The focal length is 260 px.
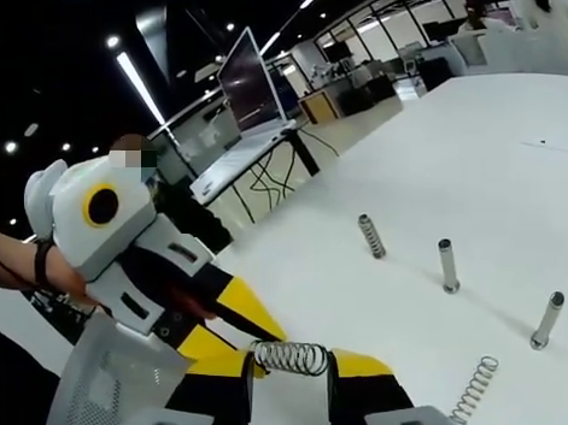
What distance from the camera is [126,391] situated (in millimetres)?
185

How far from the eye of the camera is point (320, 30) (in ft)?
15.861

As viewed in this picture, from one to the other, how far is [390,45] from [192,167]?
5224 mm

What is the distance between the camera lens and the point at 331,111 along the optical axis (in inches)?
188.66

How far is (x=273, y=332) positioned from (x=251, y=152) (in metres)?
0.472

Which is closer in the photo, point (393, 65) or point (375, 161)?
point (375, 161)

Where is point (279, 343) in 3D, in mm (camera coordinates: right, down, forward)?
(-3, 69, 121)

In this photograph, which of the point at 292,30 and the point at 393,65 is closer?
the point at 393,65

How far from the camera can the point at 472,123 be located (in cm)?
41.9

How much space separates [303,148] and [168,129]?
5519 millimetres

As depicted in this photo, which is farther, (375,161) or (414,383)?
(375,161)

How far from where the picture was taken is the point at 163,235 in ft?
0.558

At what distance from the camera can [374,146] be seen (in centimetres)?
59.5

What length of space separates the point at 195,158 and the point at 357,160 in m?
5.515

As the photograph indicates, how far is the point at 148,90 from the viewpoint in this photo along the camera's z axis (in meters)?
3.810

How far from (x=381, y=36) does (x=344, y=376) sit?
6.187 meters

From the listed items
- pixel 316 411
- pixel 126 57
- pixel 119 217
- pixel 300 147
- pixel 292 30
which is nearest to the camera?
pixel 119 217

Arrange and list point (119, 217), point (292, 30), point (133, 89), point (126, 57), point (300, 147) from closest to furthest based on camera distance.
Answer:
point (119, 217)
point (300, 147)
point (126, 57)
point (133, 89)
point (292, 30)

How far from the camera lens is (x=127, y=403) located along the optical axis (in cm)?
17.4

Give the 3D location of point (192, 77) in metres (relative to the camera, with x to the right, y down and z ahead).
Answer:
(-1.952, -2.977, 4.730)

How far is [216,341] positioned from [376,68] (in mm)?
5681

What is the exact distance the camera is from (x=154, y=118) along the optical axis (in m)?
4.821

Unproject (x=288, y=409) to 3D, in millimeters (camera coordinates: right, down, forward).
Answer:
(4, 179, 181)
